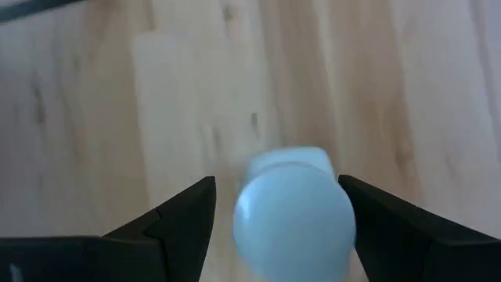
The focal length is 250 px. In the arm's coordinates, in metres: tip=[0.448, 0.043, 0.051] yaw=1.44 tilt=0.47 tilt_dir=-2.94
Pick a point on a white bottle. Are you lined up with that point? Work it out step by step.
White bottle: pixel (293, 211)
Where the gripper would land: (276, 187)
Error right in the picture: about 0.008 m
Error up in the picture: about -0.004 m
Picture right, in the arm's axes = (cos(yaw), sin(yaw)) = (cos(1.44), sin(1.44)) = (0.130, 0.991)
Picture up, in the arm's axes = (-sin(yaw), cos(yaw)) = (-0.991, 0.130)
Move = error right * picture right + error up * picture up = 0.008 * (0.130, 0.991) + (-0.004) * (-0.991, 0.130) = (0.005, 0.007) m
New position = tip + move = (0.448, 0.043) + (0.005, 0.007) = (0.453, 0.050) m
Distance to move = sqrt(0.005^2 + 0.007^2) = 0.009 m
Lined up (within 0.02 m)? 0.009 < 0.02, so yes
